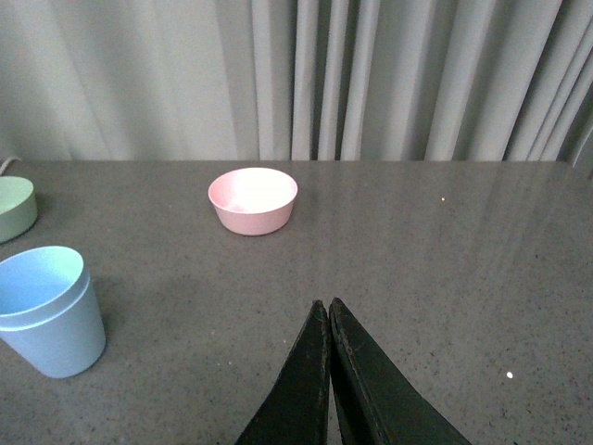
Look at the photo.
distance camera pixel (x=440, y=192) 585 mm.
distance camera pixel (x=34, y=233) 490 mm.
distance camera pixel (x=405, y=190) 587 mm.
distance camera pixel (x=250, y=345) 346 mm.
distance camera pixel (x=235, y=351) 340 mm.
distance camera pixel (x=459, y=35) 557 mm.
